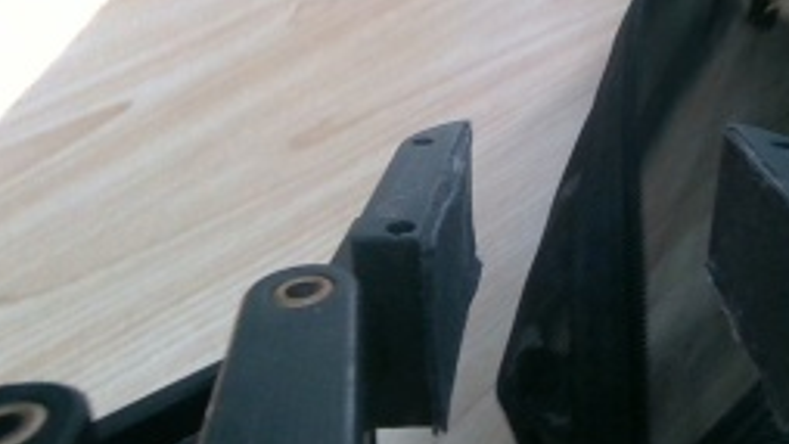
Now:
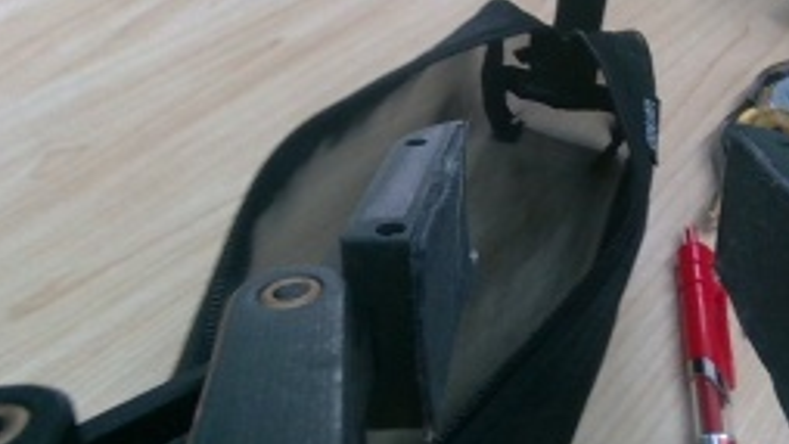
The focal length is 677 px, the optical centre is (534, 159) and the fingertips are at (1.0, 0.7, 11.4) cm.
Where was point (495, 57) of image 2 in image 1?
out of view
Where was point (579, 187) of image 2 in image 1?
out of view
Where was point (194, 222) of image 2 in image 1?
[455, 75]
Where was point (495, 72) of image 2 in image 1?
out of view
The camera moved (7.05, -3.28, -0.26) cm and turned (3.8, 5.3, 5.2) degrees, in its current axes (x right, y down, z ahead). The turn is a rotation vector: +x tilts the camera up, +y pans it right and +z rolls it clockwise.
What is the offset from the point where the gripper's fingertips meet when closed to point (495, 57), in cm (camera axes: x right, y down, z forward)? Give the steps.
Match in image 1: out of view, so can't triangulate
Depth ≈ 24.9 cm
Right of the camera = (x - centre x) * depth / focal length = (495 - 534) * 24.9 / 677 = -1.4 cm
Down from the camera = (y - centre y) * depth / focal length = (57 - 159) * 24.9 / 677 = -3.8 cm
From the fingertips = (right, down, depth) - fingertips = (-1.4, -3.8, 24.9) - (1.0, 0.7, 11.4) = (-2.4, -4.5, 13.5) cm
Between the fingers? no
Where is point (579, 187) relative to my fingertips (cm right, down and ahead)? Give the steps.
Match in image 1: out of view, so can't triangulate
Depth ≈ 26.0 cm
Right of the camera = (x - centre x) * depth / focal length = (579 - 534) * 26.0 / 677 = 1.7 cm
Down from the camera = (y - centre y) * depth / focal length = (187 - 159) * 26.0 / 677 = 1.1 cm
From the fingertips = (right, down, depth) - fingertips = (1.7, 1.1, 26.0) - (1.0, 0.7, 11.4) = (0.7, 0.4, 14.6) cm
Between the fingers? no
